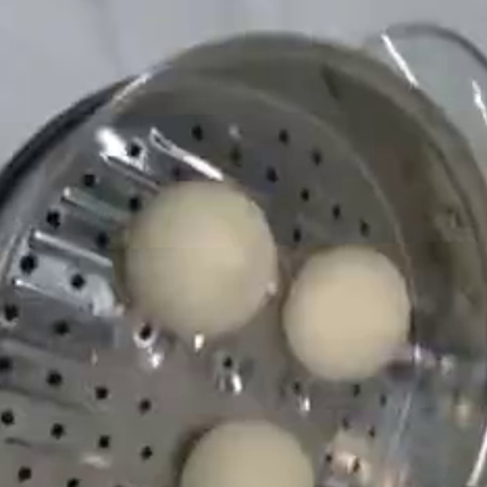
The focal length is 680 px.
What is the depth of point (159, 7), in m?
0.47
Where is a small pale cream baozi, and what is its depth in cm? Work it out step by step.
Position in the image: (200, 250)
Opposite edges: (200, 182), (200, 334)
Size in the image = 334 - 182 = 152 px
True size ≈ 7.0 cm
Distance from the camera = focal length × true size / size in the image = 680 × 7.0 / 152 = 31.3 cm
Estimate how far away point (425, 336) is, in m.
0.42
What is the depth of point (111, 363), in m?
0.33
